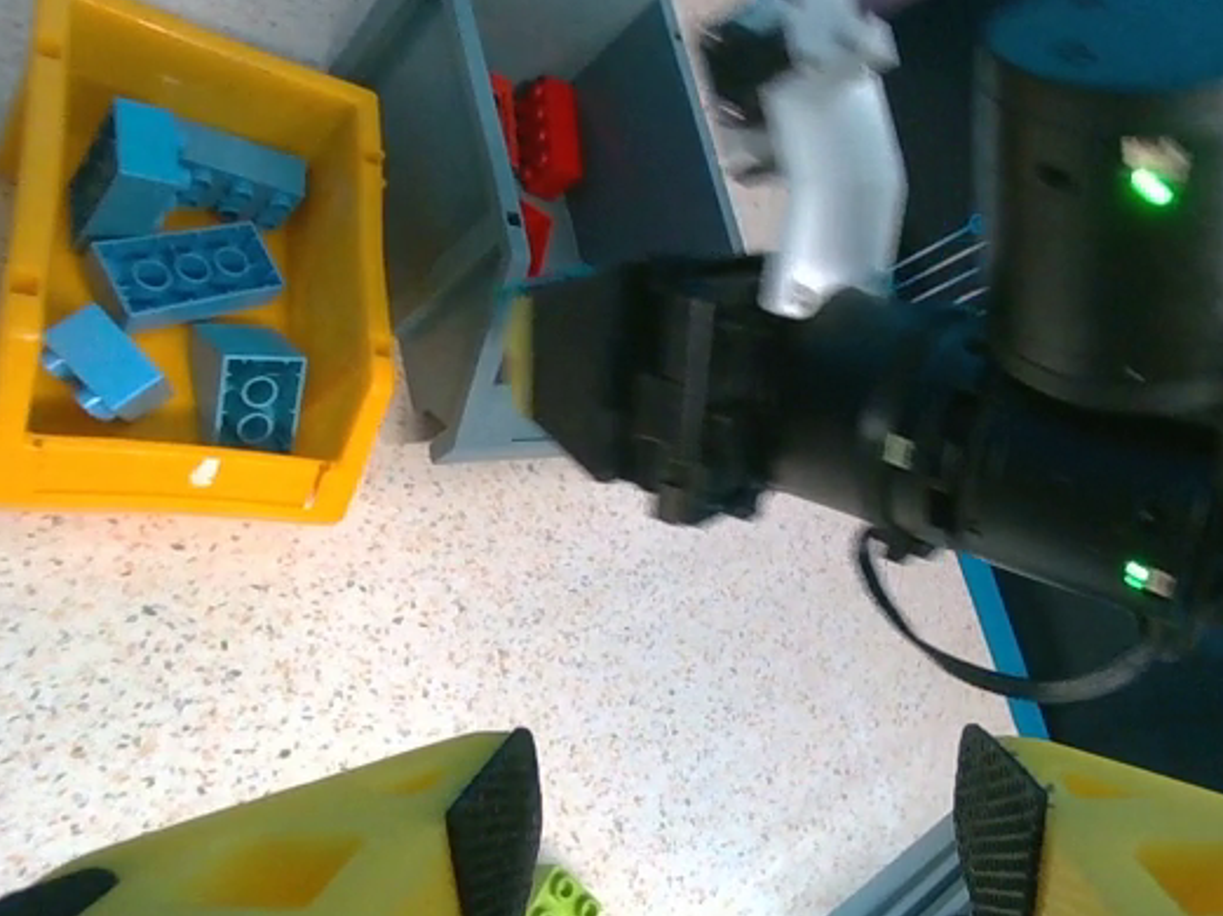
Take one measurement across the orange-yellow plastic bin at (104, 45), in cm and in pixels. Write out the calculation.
True span ≈ 18.0 cm
Edges: (182, 511), (207, 32)
Apparent span = √((207 - 182)² + (511 - 32)²) = 480 px
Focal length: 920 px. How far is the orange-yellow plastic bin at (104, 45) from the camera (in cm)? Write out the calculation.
Depth = focal length · true span / apparent span = 920 · 18.0 / 480 = 34.5 cm
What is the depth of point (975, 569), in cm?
78.8
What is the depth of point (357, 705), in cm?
38.0
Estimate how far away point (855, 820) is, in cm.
56.8
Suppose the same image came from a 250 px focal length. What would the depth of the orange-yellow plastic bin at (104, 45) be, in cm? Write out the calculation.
Depth = focal length · true span / apparent span = 250 · 18.0 / 480 = 9.4 cm
